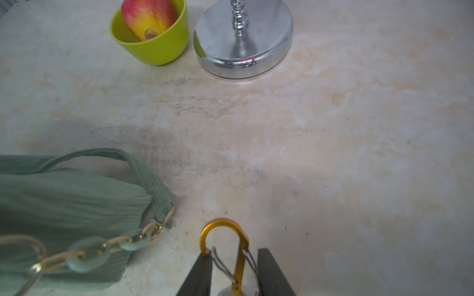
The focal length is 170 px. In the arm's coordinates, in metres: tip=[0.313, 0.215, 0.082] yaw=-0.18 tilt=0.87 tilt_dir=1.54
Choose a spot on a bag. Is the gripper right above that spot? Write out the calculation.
Bag: at (106, 209)
Going straight down, the gripper lands at: (239, 247)
Gap right in the picture: about -0.106 m
Gap up in the picture: about 0.022 m
Picture right, in the arm's axes = (cos(yaw), sin(yaw)) = (cos(-0.18), sin(-0.18)) = (0.984, -0.179)
Picture up, in the arm's axes = (-sin(yaw), cos(yaw)) = (0.179, 0.984)
Move = gap right * picture right + gap up * picture up = -0.106 * (0.984, -0.179) + 0.022 * (0.179, 0.984) = (-0.100, 0.041) m
New position = tip + move = (0.313, 0.215) + (-0.100, 0.041) = (0.213, 0.256) m
Distance to move = sqrt((-0.100)^2 + 0.041^2) = 0.108 m
Lined up (within 0.02 m)? 0.108 >= 0.02, so no
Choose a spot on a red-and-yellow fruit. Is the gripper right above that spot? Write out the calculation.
Red-and-yellow fruit: at (148, 15)
Going straight down, the gripper lands at: (239, 247)
Gap right in the picture: about -0.114 m
Gap up in the picture: about 0.240 m
Picture right, in the arm's axes = (cos(yaw), sin(yaw)) = (cos(-0.18), sin(-0.18)) = (0.984, -0.179)
Picture up, in the arm's axes = (-sin(yaw), cos(yaw)) = (0.179, 0.984)
Move = gap right * picture right + gap up * picture up = -0.114 * (0.984, -0.179) + 0.240 * (0.179, 0.984) = (-0.069, 0.257) m
New position = tip + move = (0.313, 0.215) + (-0.069, 0.257) = (0.244, 0.472) m
Distance to move = sqrt((-0.069)^2 + 0.257^2) = 0.266 m
Lined up (within 0.02 m)? 0.266 >= 0.02, so no
